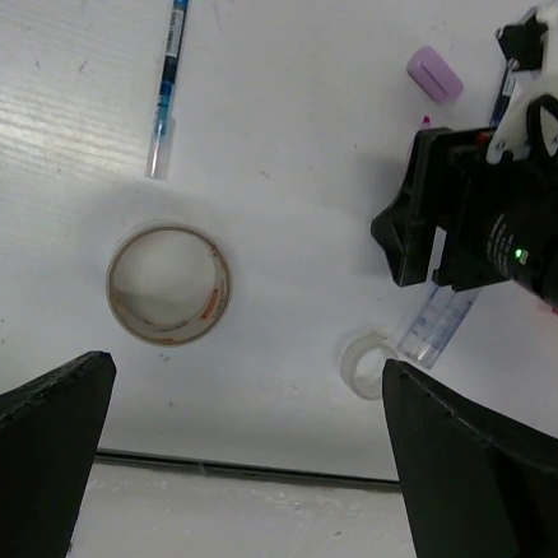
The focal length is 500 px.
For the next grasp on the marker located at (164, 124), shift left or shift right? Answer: left
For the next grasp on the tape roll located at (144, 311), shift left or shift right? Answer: left
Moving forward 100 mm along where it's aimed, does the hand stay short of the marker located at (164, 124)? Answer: yes
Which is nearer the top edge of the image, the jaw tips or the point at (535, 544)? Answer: the jaw tips
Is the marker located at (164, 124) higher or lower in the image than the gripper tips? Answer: higher
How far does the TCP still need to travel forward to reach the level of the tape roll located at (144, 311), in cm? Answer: 15.7
